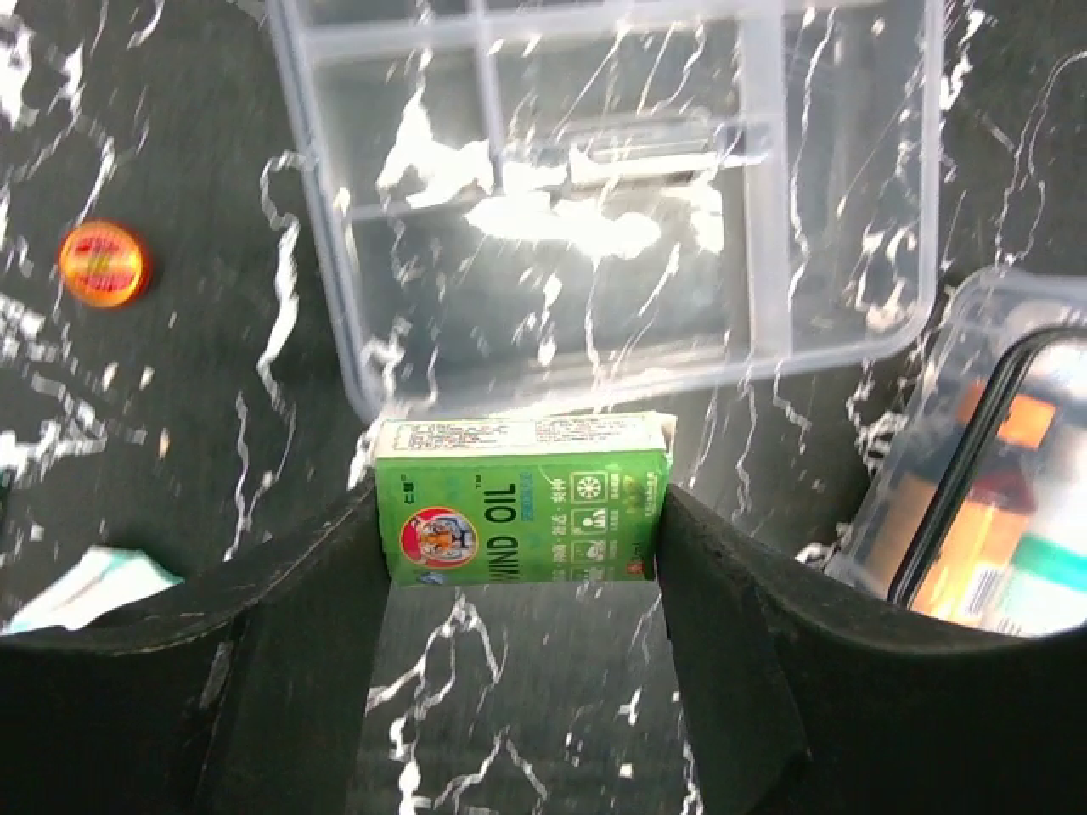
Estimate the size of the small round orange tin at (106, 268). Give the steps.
Physical span ≈ 2.8 cm
Opposite edges: (106, 219), (106, 308)
Span in the image = 308 - 219 = 89 px
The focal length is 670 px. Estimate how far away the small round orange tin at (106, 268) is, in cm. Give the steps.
Distance from the camera = focal length · physical span / span in the image = 670 · 2.8 / 89 = 21.1 cm
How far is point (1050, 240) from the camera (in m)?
0.260
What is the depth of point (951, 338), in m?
0.264
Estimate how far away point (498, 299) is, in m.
0.235
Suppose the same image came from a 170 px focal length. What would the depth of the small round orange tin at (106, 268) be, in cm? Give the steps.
Distance from the camera = focal length · physical span / span in the image = 170 · 2.8 / 89 = 5.3 cm
